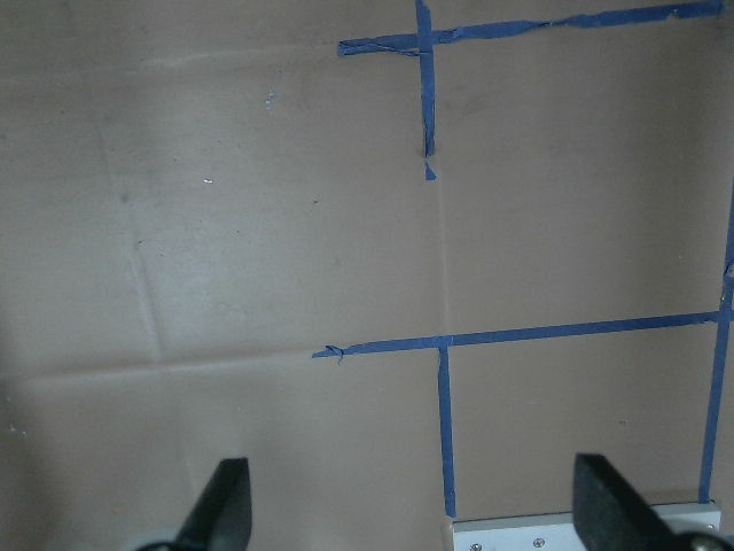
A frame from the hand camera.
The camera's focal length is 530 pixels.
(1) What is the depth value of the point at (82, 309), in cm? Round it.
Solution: The camera sees the point at (82, 309) at a depth of 45 cm.
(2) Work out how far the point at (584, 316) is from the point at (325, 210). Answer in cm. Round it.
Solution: A straight line from the point at (584, 316) to the point at (325, 210) would be 23 cm long.
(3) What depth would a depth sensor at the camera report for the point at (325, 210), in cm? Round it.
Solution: The point at (325, 210) sits 42 cm from the camera.
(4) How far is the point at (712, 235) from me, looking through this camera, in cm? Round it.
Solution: The depth of the point at (712, 235) is 43 cm.
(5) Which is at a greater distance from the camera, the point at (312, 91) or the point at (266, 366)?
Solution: Of the point at (312, 91) and the point at (266, 366), the one farther from the camera is the point at (266, 366).
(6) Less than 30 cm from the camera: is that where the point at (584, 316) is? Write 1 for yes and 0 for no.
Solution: 0
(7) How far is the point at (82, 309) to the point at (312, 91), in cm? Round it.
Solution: The point at (312, 91) lies at a distance from the point at (82, 309) of about 27 cm.
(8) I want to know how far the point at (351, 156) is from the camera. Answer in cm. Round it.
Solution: The point at (351, 156) lies at roughly 41 cm from the camera.
